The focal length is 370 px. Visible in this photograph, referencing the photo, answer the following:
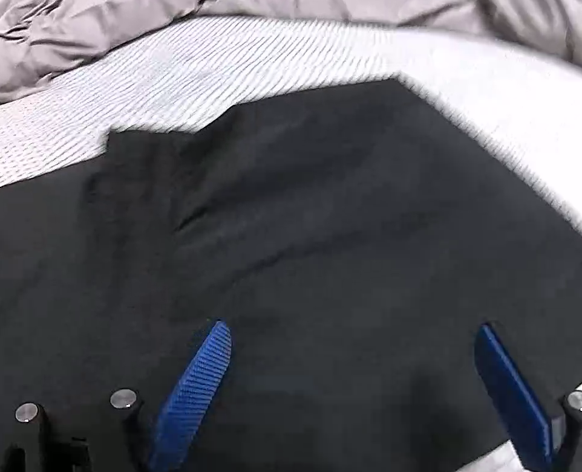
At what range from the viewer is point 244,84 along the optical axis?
0.391 m

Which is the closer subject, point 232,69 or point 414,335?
point 414,335

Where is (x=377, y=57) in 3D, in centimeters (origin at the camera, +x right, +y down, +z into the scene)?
(11.6, -25.5, 48.1)

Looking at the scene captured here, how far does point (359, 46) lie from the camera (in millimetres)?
505

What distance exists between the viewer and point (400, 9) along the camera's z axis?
1.919 feet

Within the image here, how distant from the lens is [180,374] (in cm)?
8.8

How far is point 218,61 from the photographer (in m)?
0.434

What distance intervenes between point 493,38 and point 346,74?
1.561 feet

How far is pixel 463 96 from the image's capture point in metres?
0.412

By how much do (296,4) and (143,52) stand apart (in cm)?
28.3

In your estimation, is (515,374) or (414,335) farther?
(414,335)

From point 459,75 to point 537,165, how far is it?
0.212 metres

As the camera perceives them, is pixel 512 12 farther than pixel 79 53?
Yes

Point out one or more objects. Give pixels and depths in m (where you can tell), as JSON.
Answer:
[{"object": "black pants", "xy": [301, 266]}, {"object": "white mattress", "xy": [301, 49], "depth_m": 0.476}]

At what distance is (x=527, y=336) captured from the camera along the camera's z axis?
16.7 centimetres

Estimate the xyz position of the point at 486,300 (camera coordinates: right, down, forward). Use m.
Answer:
(0.104, 0.036, 0.182)

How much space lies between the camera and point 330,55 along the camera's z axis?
46.8cm

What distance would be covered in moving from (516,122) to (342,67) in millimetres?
227
